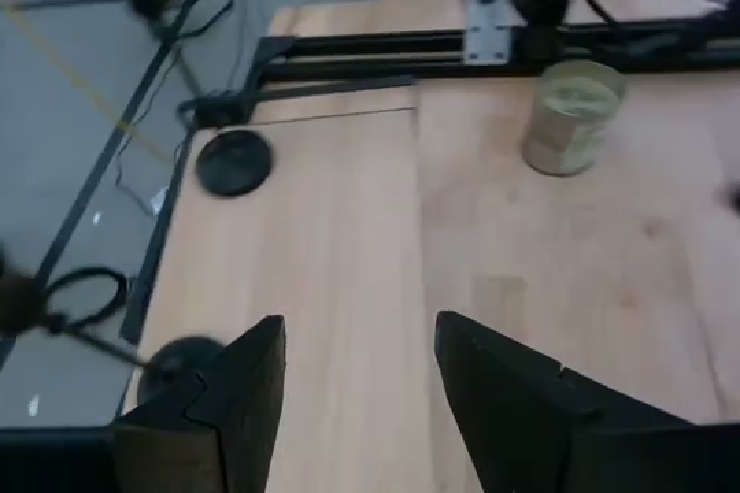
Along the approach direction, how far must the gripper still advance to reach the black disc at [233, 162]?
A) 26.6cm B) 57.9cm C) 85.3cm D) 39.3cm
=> A)
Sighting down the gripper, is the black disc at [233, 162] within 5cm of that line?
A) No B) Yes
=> A)
